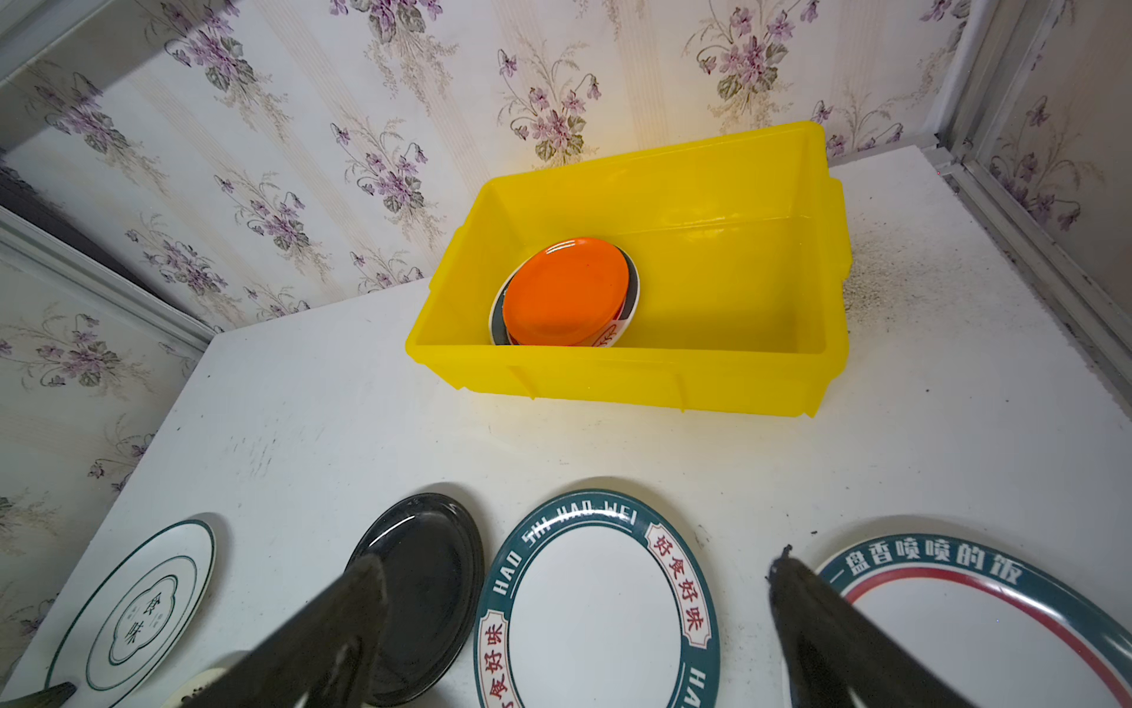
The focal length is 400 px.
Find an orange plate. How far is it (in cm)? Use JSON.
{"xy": [568, 288], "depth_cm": 46.1}
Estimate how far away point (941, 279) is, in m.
0.341
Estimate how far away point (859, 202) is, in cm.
41.1
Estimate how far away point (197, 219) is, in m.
0.605
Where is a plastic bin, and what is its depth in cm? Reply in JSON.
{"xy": [725, 212], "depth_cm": 43.8}
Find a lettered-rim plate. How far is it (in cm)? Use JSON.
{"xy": [591, 507], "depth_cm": 32.8}
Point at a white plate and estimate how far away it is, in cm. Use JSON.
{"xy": [131, 620], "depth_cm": 45.5}
